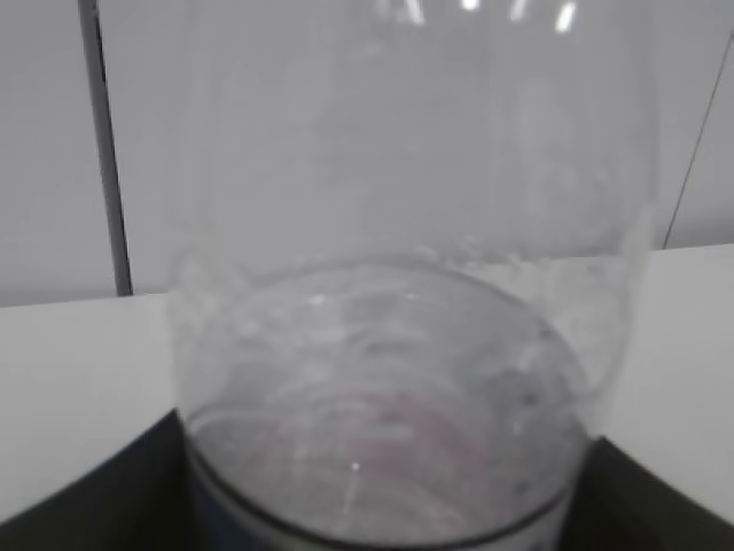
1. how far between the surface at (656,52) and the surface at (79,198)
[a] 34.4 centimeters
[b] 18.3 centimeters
a
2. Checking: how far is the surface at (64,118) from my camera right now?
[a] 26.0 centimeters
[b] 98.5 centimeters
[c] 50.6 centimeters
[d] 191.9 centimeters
a
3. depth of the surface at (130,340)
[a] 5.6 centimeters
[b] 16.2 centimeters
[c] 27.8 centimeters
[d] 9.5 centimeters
c
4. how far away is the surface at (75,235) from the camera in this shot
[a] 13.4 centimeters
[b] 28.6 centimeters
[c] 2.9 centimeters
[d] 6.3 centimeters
b
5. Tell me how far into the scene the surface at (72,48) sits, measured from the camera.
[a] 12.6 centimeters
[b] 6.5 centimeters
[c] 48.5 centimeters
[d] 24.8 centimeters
d
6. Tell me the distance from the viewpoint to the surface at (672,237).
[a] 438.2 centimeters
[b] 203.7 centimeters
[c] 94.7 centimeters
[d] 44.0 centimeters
d
